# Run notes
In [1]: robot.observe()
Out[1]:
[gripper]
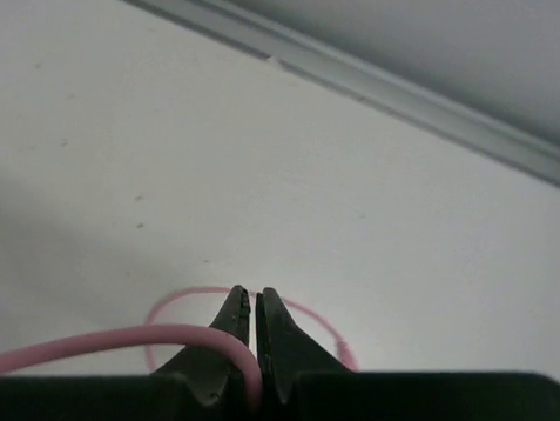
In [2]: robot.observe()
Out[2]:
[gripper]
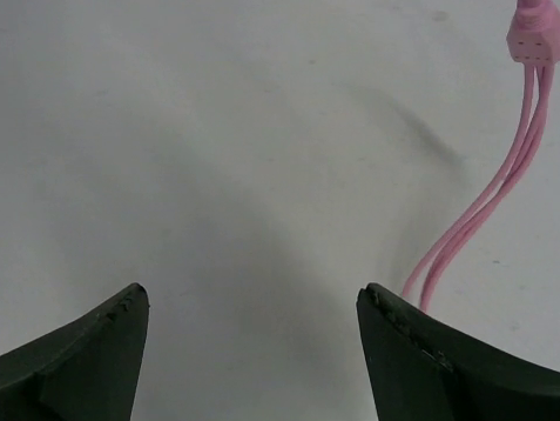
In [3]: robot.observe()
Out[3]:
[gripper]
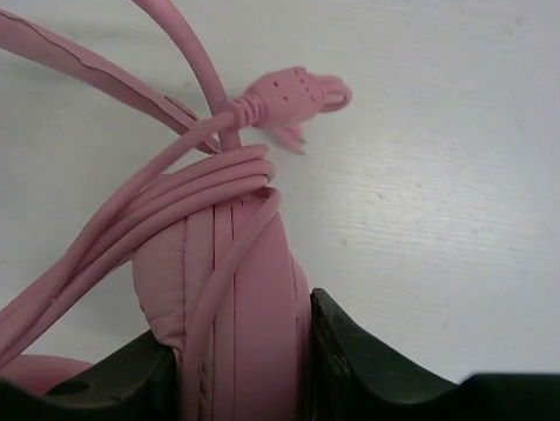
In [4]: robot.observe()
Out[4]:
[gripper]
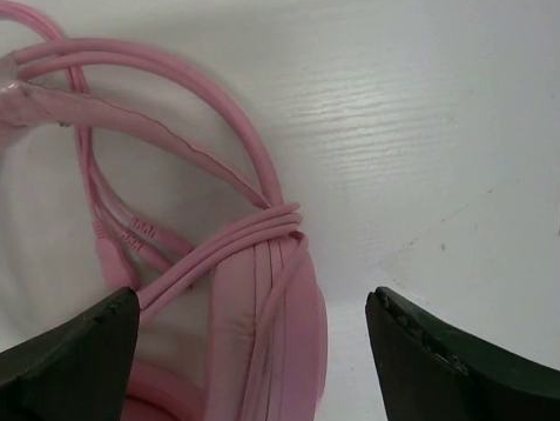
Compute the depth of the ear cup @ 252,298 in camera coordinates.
Depth: 16.8 centimeters.
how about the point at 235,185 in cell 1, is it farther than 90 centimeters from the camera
No
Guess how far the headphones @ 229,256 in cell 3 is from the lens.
The depth is 10.4 centimeters.
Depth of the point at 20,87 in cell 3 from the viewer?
32.3 centimeters from the camera.
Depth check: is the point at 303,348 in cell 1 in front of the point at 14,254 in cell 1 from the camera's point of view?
Yes
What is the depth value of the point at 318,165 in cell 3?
The point at 318,165 in cell 3 sits about 32.0 centimeters away.
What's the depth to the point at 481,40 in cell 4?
The camera is 22.7 centimeters from the point at 481,40 in cell 4.
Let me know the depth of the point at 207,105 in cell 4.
That's 22.7 centimeters.
